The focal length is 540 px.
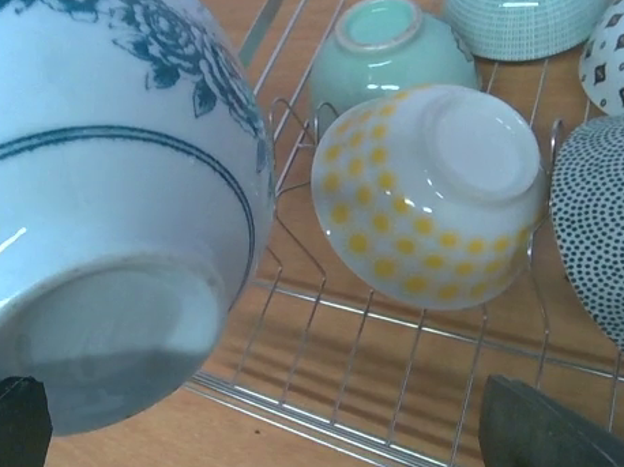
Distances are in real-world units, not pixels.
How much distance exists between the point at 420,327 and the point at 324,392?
0.067m

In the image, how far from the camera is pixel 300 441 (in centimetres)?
30.5

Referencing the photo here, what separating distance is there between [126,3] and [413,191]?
0.532 ft

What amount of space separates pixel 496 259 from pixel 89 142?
0.198m

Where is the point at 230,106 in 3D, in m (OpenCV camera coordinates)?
(-0.016, -0.026, 0.107)

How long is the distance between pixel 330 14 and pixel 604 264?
364 mm

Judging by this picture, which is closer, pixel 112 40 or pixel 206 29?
pixel 112 40

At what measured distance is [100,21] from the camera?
89 mm

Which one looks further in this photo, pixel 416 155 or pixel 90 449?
pixel 90 449

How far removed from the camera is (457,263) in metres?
0.242

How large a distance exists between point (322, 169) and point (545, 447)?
199 millimetres

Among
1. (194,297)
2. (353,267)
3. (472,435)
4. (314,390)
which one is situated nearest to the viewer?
(194,297)

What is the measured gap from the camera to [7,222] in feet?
0.260

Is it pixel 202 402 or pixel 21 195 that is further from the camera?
pixel 202 402

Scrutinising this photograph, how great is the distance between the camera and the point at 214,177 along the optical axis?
0.102 m

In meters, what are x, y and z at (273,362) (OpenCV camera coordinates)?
(-0.025, 0.080, 0.333)

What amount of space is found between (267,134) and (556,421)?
0.080 meters

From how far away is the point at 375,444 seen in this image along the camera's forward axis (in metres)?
0.287

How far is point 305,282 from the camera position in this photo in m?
0.357

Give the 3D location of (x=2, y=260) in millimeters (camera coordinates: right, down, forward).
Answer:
(-48, 4, 79)

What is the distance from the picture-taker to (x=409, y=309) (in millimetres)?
329

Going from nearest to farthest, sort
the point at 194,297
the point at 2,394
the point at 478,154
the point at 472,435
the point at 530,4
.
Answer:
the point at 2,394 → the point at 194,297 → the point at 478,154 → the point at 472,435 → the point at 530,4

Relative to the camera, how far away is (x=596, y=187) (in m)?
0.226
